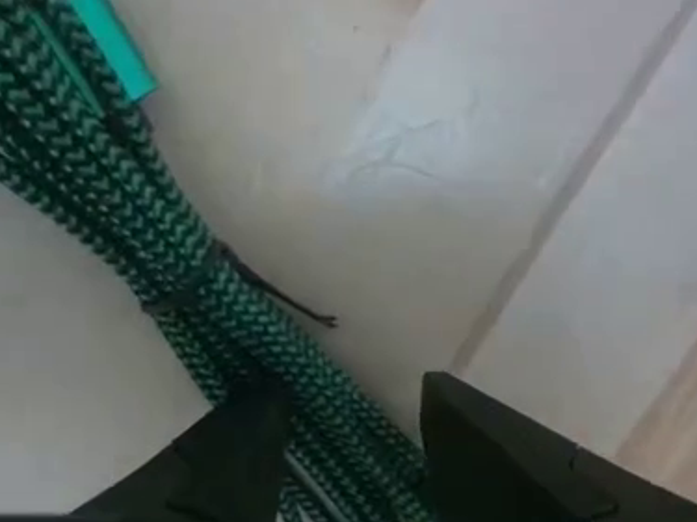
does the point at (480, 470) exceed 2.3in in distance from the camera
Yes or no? yes
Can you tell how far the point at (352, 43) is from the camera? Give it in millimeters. about 87mm
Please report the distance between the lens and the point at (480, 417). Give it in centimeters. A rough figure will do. about 8cm
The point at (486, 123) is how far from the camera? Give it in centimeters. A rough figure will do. about 10cm
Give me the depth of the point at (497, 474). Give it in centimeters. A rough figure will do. about 8cm
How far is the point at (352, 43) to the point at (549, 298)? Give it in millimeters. about 54mm
